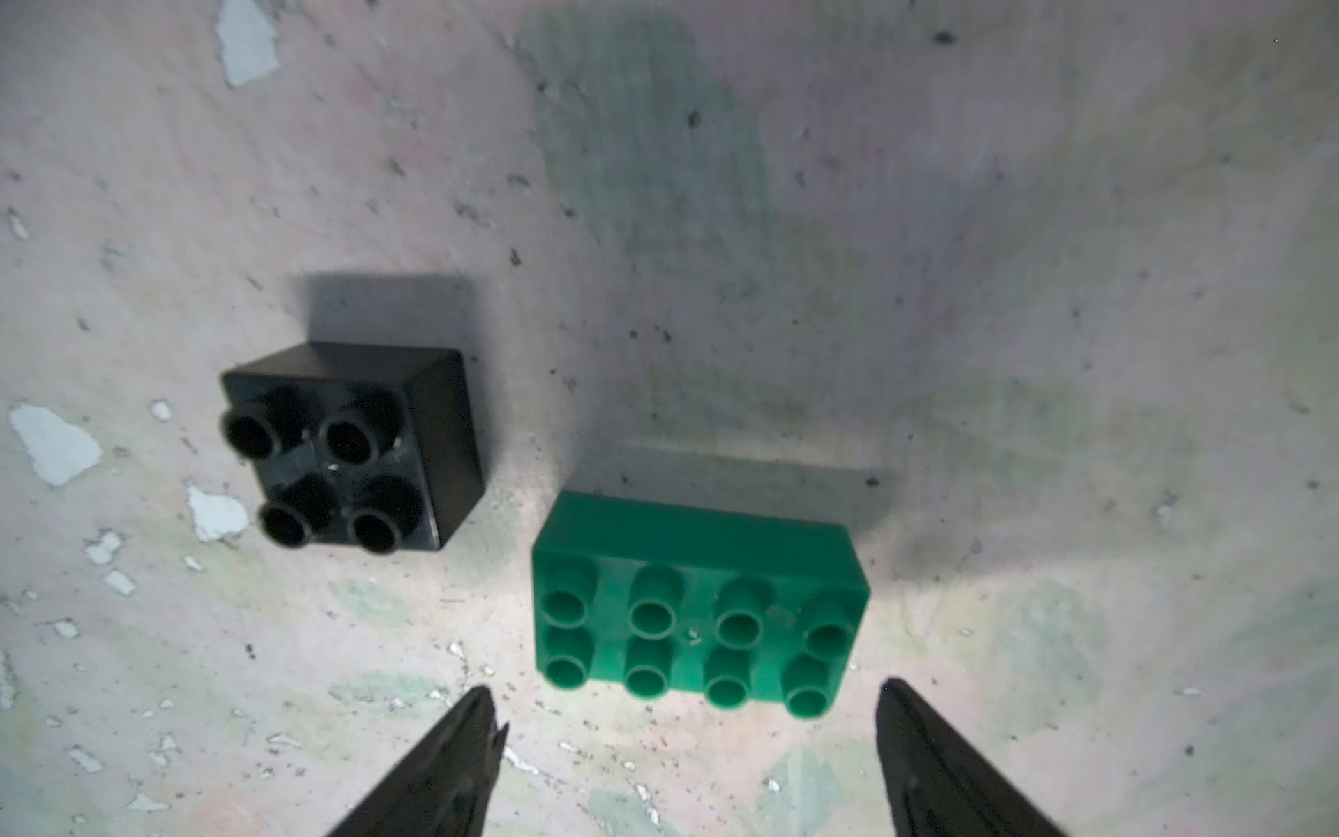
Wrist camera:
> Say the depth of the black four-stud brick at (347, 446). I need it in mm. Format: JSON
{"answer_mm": 80}
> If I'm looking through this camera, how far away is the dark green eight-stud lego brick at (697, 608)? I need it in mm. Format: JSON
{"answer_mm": 92}
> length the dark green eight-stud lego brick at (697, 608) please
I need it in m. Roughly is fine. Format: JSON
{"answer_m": 0.06}
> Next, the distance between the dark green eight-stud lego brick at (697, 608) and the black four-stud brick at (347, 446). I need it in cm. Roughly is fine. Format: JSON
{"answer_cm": 7}
